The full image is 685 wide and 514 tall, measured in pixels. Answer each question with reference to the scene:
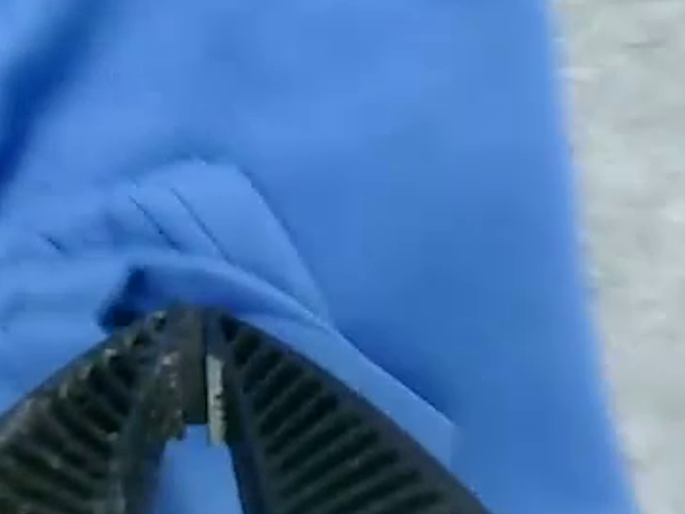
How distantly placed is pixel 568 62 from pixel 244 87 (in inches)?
3.19

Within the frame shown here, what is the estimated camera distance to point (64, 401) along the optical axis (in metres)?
0.104

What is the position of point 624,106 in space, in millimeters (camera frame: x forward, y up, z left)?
(209, 35, -65)

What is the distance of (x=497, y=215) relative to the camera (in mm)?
174

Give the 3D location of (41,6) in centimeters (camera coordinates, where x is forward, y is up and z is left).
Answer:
(14.0, 4.2, 5.0)

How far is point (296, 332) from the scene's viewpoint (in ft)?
0.522

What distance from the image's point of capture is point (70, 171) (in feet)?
0.487

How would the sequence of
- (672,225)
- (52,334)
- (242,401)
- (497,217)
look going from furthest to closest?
(672,225)
(497,217)
(52,334)
(242,401)

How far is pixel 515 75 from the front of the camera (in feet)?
0.552

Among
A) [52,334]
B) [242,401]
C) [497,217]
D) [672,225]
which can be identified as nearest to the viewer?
[242,401]

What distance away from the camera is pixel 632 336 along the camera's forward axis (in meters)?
0.236

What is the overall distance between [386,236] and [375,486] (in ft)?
0.255

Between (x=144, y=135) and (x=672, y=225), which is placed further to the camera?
(x=672, y=225)

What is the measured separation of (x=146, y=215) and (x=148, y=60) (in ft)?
0.091

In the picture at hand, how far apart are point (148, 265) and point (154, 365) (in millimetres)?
36

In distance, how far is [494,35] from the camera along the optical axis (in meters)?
0.165

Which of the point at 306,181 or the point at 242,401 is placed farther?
the point at 306,181

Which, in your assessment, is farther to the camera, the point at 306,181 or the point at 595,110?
the point at 595,110

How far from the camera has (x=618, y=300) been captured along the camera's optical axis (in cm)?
23.0

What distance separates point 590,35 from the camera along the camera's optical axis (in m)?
0.199

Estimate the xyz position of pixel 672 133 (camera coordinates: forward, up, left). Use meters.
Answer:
(0.219, 0.030, -0.079)

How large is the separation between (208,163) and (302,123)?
19mm
